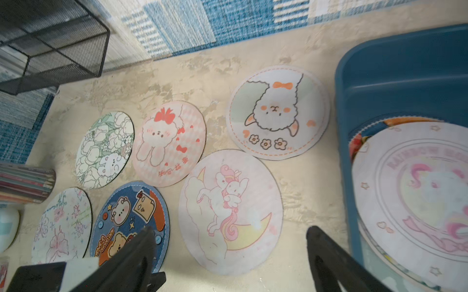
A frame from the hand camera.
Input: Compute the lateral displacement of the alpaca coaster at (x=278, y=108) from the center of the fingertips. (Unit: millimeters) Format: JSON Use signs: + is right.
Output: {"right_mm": 84}
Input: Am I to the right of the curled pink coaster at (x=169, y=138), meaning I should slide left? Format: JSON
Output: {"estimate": true}
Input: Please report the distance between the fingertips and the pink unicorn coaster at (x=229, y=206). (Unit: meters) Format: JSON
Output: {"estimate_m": 0.184}
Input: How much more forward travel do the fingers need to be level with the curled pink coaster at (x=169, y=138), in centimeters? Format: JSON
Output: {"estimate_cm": 25.6}
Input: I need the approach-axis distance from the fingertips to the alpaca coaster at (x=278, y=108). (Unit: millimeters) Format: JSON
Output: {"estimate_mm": 233}
